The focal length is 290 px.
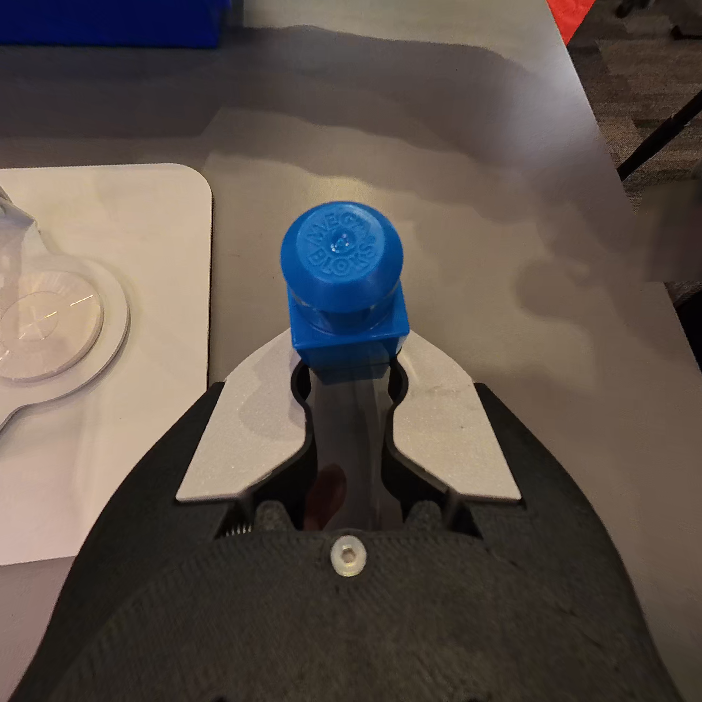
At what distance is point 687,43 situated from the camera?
1539 millimetres

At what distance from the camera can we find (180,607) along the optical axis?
0.04 m

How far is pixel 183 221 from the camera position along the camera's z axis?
0.615 feet

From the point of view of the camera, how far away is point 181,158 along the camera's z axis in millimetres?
205

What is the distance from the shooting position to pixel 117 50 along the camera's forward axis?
0.754 ft

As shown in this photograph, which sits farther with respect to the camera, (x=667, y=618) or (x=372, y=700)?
(x=667, y=618)

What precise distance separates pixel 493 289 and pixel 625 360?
0.09 meters

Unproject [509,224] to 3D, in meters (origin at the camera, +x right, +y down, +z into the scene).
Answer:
(0.110, -0.088, 0.204)

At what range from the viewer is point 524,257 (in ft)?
0.65

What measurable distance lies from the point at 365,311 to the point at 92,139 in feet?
0.88

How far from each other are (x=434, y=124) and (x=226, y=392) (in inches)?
9.96

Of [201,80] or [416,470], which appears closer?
[416,470]

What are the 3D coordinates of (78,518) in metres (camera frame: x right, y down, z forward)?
(-0.129, 0.079, 0.139)

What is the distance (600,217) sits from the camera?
0.21m

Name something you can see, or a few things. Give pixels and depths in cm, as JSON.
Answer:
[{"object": "grey table", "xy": [475, 171], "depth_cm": 21.5}, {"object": "blue mega block", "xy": [342, 265], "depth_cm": 5.9}, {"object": "white board", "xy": [133, 235], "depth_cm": 18.3}]

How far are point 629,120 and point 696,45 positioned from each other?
2.479ft

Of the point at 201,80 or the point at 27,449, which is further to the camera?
the point at 201,80

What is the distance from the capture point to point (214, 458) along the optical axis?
0.07 meters
